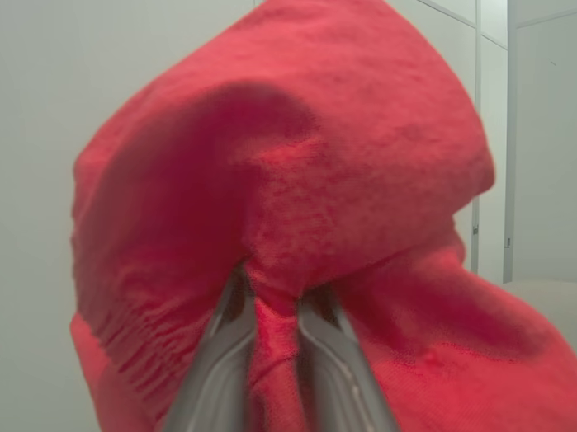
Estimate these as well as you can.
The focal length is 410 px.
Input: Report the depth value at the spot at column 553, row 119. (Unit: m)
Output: 1.205 meters
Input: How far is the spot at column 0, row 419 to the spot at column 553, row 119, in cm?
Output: 148.7 centimeters
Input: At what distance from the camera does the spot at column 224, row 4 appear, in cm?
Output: 74.4 centimeters
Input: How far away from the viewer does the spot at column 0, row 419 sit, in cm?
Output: 53.1 centimeters
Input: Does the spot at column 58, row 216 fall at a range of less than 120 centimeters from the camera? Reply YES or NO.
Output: YES
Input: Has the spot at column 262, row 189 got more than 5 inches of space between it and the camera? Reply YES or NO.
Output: NO
